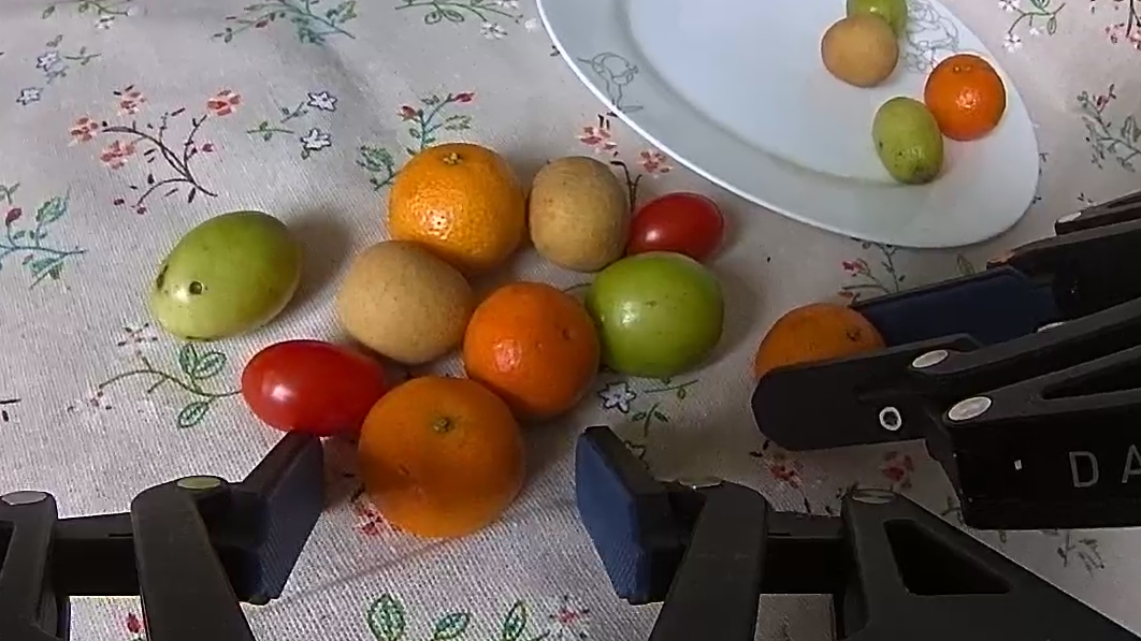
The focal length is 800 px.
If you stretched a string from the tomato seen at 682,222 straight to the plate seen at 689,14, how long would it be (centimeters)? ~12 centimeters
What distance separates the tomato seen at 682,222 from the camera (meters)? ~0.20 meters
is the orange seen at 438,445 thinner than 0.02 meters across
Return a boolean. false
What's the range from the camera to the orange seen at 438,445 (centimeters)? ~15 centimeters
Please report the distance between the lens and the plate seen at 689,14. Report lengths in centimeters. ~29 centimeters
